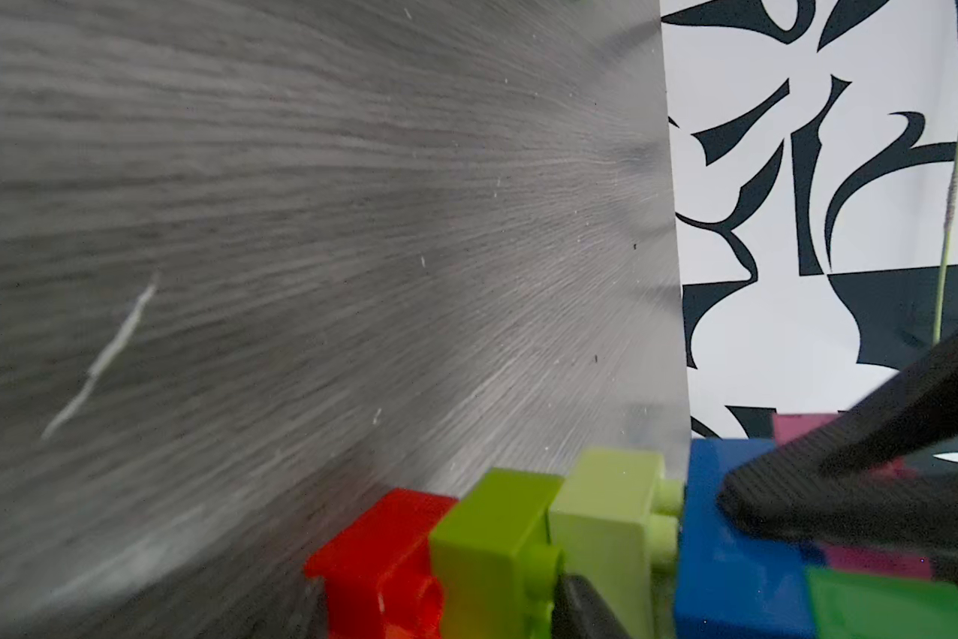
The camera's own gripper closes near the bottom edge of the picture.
[request] Does the end effector need a leftward or rightward shift to align with the blue bar seen at (730,632)?
[reply] Right.
[request] Sideways distance, fingertips to the red brick seen at (378,608)?
[reply] Left: 0.7 cm.
[request] Tell me the distance from the viewpoint to the blue bar seen at (730,632).
[reply] 7.6 cm.
[request] From where this photo was taken, how far away is the red brick seen at (378,608)?
[reply] 8.3 cm.
